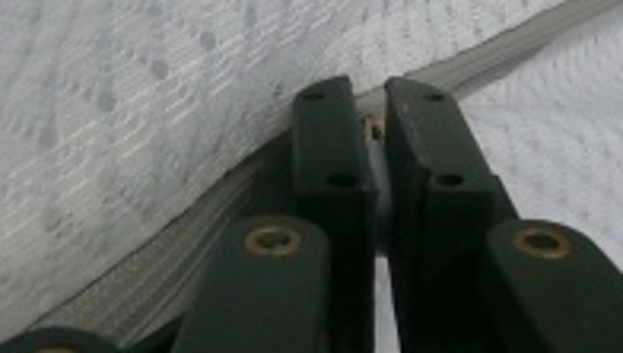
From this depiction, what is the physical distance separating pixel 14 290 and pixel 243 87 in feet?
0.151

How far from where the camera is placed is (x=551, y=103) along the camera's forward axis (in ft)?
0.533

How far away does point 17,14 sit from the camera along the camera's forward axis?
0.109 m

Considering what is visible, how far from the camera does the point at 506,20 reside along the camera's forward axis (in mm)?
163

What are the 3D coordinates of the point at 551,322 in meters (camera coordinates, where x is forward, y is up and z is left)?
(0.063, -0.013, -0.022)

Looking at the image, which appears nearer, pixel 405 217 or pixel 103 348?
pixel 103 348

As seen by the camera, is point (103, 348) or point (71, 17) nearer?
point (103, 348)

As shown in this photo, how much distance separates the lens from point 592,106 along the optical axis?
0.169 m

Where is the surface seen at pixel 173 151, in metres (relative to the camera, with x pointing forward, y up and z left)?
(0.102, 0.004, 0.020)

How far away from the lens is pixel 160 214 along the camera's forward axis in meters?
0.100

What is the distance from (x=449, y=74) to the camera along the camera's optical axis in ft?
0.471

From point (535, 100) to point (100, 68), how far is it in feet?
0.326

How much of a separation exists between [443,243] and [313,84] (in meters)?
0.047

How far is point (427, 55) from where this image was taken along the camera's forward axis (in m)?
0.145

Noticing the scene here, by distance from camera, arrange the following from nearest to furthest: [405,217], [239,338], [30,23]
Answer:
[239,338]
[405,217]
[30,23]

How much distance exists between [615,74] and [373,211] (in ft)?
0.395

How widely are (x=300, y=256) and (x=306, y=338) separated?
0.044 feet

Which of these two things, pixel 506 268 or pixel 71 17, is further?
pixel 71 17

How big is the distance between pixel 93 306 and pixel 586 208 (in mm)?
114

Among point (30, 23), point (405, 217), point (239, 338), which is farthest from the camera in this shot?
point (30, 23)

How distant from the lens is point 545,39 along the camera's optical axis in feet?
0.550

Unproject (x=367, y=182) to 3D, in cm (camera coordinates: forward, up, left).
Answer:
(8.6, -0.1, -0.7)

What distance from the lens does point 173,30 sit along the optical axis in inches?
4.68
